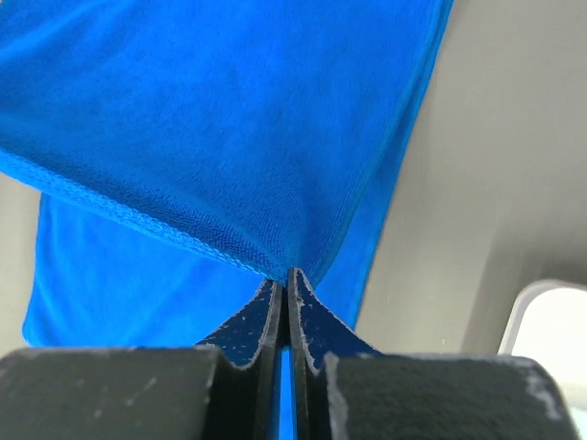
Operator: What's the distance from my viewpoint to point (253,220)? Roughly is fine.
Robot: Looks like 8 in.
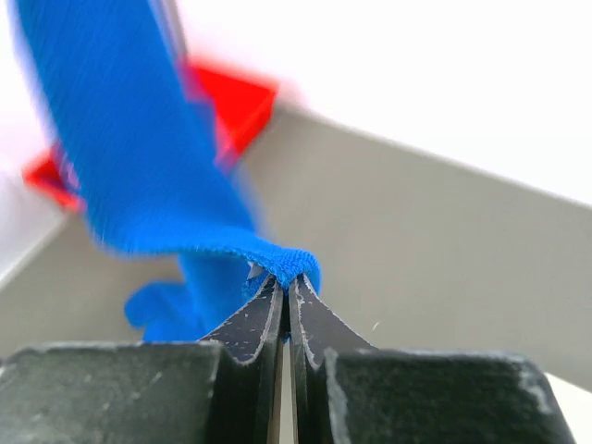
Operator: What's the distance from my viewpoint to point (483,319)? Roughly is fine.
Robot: Looks like 22 in.
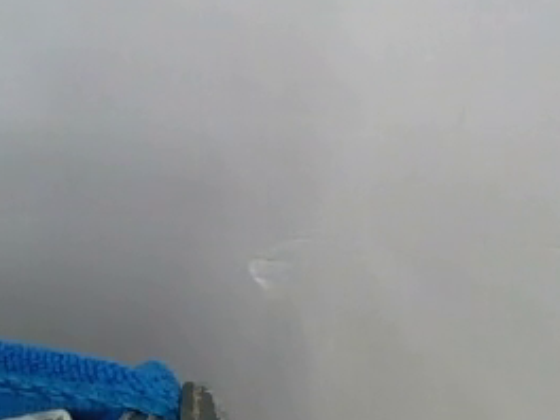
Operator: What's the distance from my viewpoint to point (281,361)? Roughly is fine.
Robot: Looks like 13 in.
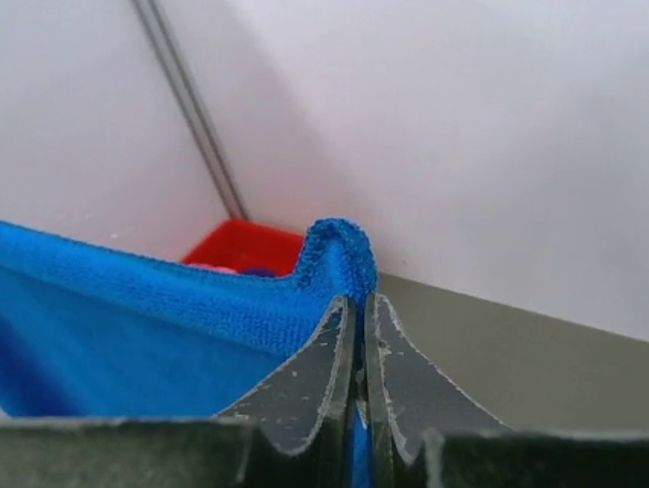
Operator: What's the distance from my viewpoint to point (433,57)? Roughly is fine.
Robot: Looks like 27 in.
